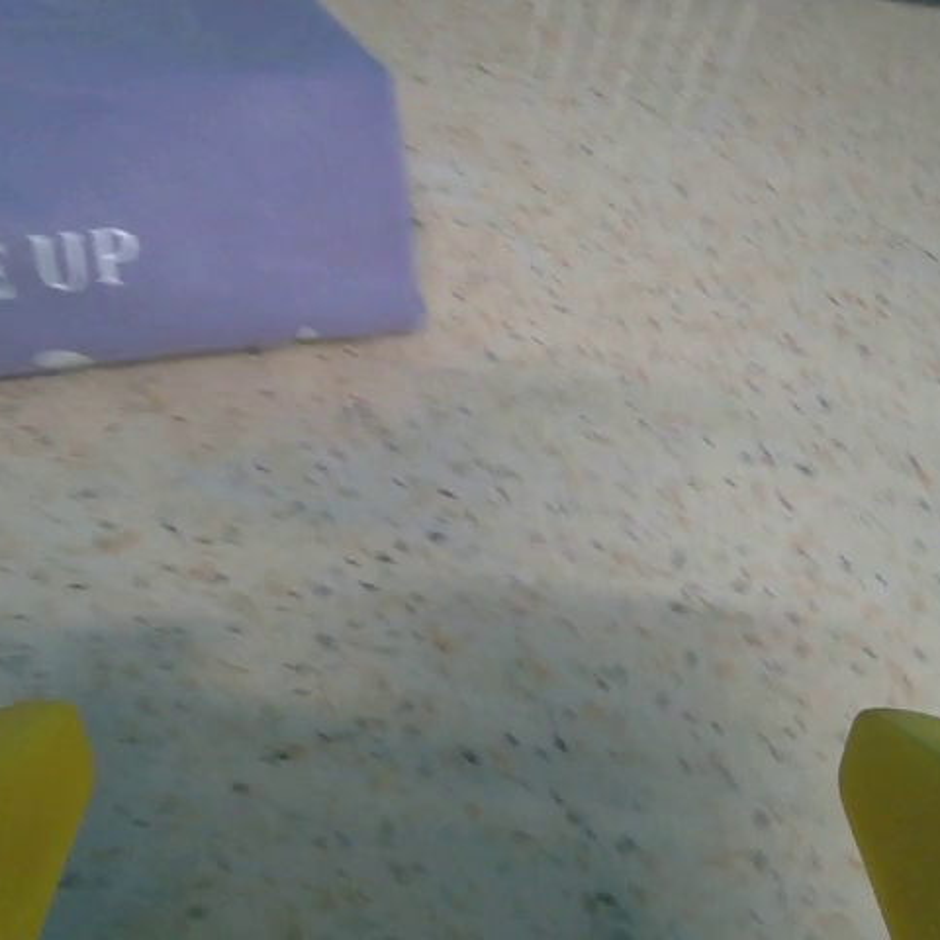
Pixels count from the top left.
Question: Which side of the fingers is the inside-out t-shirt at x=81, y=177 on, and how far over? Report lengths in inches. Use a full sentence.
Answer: The left/right gap between the gripper fingers and the inside-out t-shirt at x=81, y=177 measures 3.2 inches to the left.

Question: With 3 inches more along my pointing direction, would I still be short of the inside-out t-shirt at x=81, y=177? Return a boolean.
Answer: True

